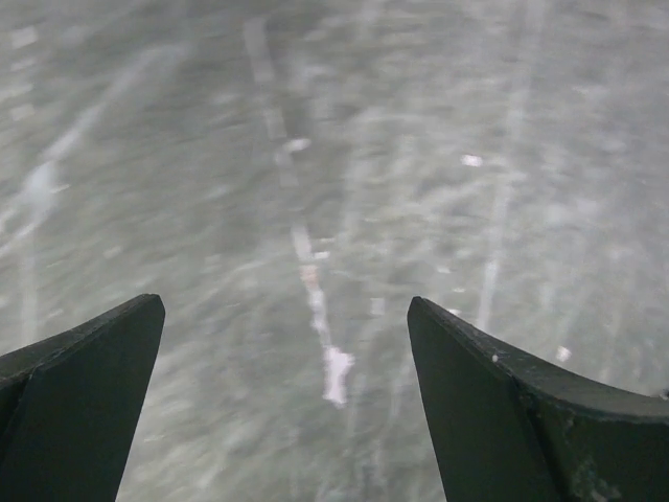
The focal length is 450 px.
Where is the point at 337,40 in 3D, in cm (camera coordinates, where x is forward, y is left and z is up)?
(23.7, -0.1, 11.0)

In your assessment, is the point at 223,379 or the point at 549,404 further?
the point at 223,379

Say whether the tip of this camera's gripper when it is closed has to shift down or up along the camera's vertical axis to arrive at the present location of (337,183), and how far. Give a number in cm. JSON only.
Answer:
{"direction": "up", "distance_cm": 5.5}

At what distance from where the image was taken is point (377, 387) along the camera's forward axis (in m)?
0.272

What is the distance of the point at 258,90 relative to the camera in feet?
0.732

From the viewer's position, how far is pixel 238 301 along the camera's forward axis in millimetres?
232

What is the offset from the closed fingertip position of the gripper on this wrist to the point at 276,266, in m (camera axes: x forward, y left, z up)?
(0.089, 0.014, 0.010)

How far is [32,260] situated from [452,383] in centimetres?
18.4

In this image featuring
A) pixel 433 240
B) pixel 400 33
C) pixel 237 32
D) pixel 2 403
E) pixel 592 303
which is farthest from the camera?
pixel 592 303

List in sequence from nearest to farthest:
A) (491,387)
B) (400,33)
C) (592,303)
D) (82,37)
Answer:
(491,387), (82,37), (400,33), (592,303)

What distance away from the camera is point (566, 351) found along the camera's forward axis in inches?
13.11

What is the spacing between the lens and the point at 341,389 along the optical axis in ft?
0.861

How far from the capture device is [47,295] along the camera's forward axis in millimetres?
195

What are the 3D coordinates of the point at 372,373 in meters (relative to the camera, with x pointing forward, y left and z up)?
(0.270, -0.022, -0.073)

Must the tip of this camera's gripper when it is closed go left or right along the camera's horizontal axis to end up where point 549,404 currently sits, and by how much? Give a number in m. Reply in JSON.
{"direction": "right", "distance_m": 0.049}

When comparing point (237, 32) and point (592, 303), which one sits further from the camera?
point (592, 303)

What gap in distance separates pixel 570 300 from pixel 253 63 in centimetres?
26.4

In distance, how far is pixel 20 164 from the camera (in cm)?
18.5

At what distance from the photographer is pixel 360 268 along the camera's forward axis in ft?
0.846

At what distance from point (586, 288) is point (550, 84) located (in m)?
0.144

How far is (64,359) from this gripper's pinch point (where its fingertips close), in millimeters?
72

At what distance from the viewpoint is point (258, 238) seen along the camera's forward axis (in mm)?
232

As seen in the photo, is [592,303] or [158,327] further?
[592,303]

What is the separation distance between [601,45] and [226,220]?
0.904 feet

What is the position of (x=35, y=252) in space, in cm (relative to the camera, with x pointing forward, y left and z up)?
(19.1, 13.4, -0.1)

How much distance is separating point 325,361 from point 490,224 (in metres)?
0.135

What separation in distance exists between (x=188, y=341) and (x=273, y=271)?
5.6 centimetres
